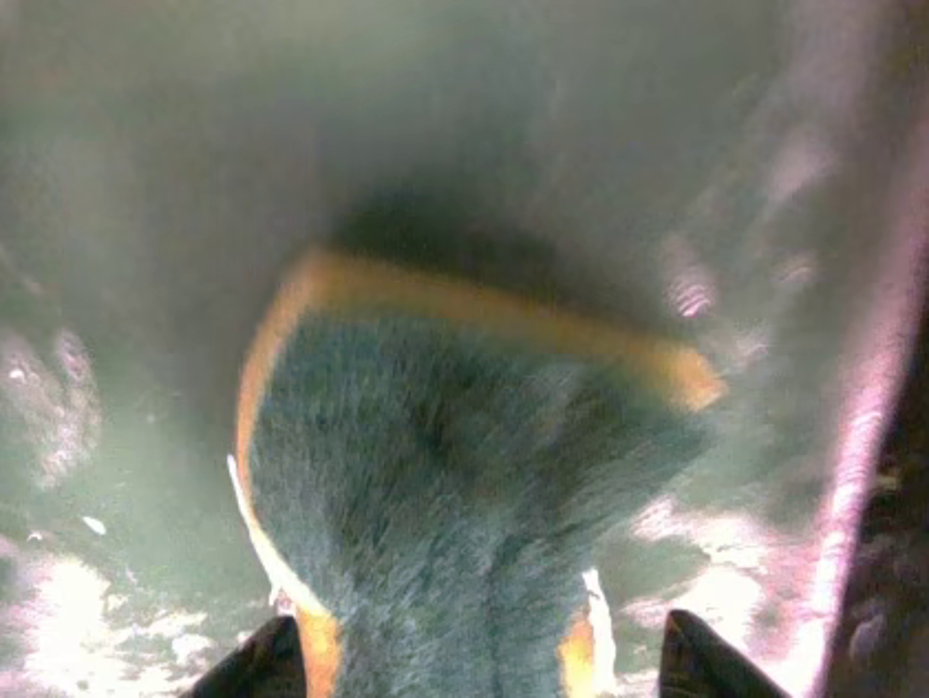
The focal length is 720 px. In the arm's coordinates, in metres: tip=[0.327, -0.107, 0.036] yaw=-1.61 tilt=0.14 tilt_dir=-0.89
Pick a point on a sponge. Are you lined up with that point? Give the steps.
Sponge: pixel (442, 440)
Where the gripper would land: (472, 584)
Offset right in the picture ≈ -0.004 m
Offset up in the picture ≈ 0.022 m
Picture right, in the arm's axes = (cos(yaw), sin(yaw)) = (cos(-1.61), sin(-1.61)) = (-0.039, -0.999)
Picture up, in the arm's axes = (-sin(yaw), cos(yaw)) = (0.999, -0.039)
Move = offset right × picture right + offset up × picture up = -0.004 × (-0.039, -0.999) + 0.022 × (0.999, -0.039) = (0.022, 0.003) m
Goal = tip + move = (0.327, -0.107) + (0.022, 0.003) = (0.349, -0.104) m
Length of the move = √(0.022² + 0.003²) = 0.022 m
Lined up (within 0.02 m)? 0.022 ≥ 0.02, so no
